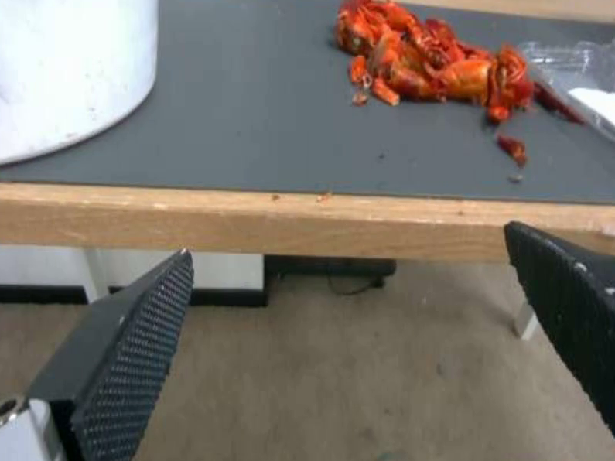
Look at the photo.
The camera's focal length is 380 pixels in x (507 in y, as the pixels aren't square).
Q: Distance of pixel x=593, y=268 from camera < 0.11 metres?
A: Yes.
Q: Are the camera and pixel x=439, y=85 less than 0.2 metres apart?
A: No.
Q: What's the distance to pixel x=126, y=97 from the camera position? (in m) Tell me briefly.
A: Pixel x=126, y=97 sits about 0.235 metres away.
